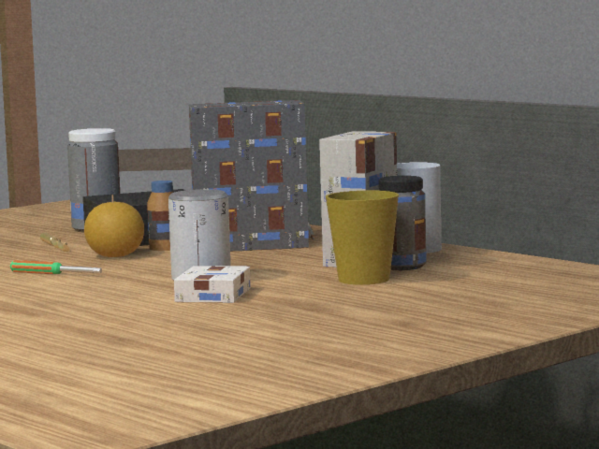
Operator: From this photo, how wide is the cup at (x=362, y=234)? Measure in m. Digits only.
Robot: 0.07
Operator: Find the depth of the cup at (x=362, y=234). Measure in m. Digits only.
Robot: 1.99
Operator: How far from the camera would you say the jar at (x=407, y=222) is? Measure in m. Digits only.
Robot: 2.08
